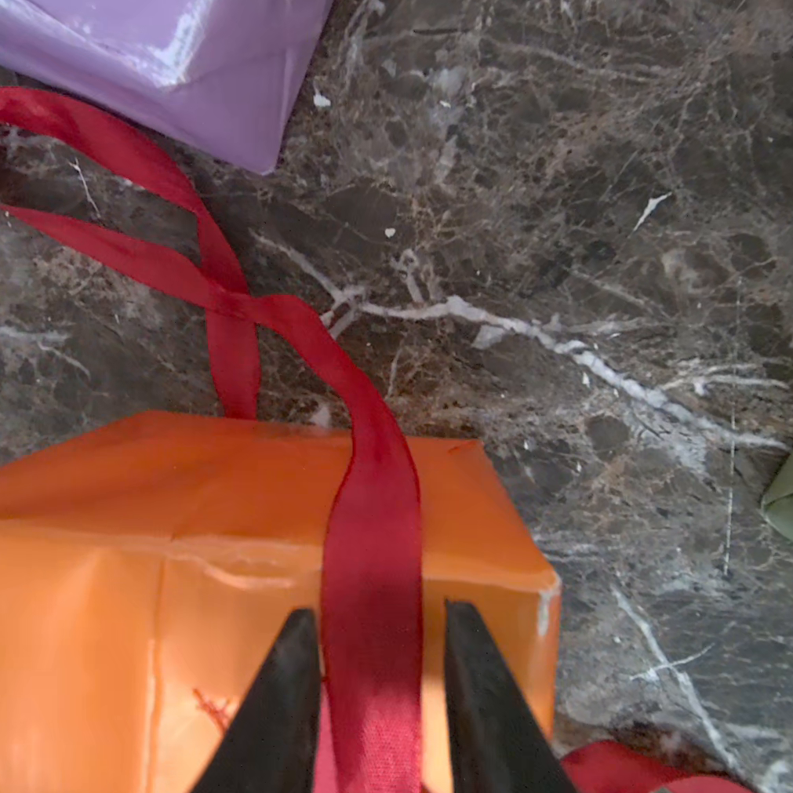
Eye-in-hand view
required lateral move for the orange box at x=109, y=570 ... Left.
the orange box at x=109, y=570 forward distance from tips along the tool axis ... 1.2 centimeters.
